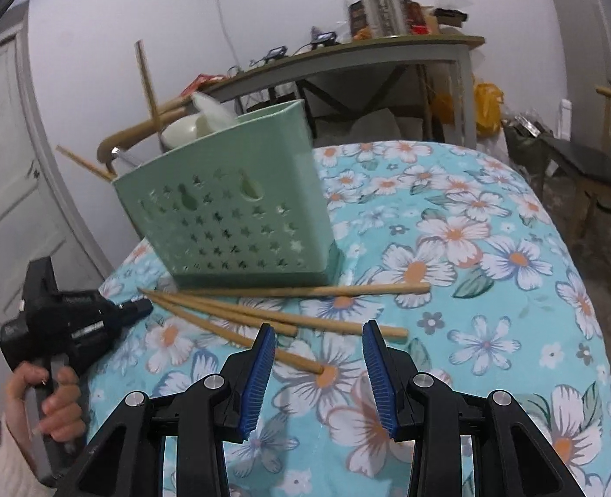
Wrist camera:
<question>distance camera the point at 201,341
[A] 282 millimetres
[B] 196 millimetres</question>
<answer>B</answer>
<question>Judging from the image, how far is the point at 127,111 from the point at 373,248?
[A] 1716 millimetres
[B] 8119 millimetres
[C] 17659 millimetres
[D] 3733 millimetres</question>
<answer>A</answer>
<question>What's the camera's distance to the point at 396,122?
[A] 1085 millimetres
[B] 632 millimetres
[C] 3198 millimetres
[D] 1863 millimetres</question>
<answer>A</answer>
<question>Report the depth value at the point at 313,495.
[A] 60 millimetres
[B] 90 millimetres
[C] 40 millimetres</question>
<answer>B</answer>
